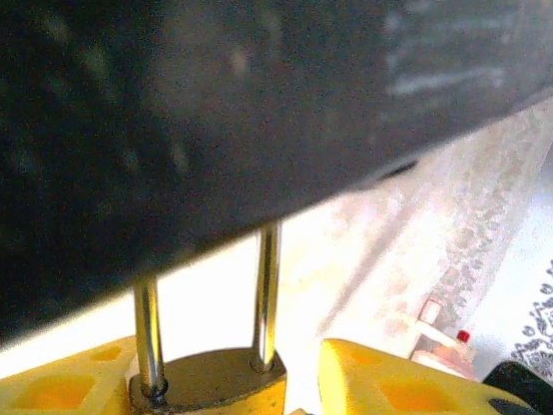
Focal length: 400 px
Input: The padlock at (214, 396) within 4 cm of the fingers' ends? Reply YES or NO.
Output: YES
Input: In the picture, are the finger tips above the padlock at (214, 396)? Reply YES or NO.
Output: YES
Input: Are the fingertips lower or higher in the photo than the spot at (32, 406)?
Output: higher
